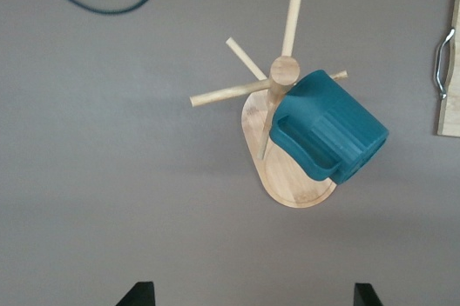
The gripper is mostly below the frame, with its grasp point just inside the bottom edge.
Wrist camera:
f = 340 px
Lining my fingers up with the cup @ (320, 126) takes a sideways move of 5.2 cm right.
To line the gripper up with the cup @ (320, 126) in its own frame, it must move 9.5 cm up.
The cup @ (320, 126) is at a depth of 31.9 cm.
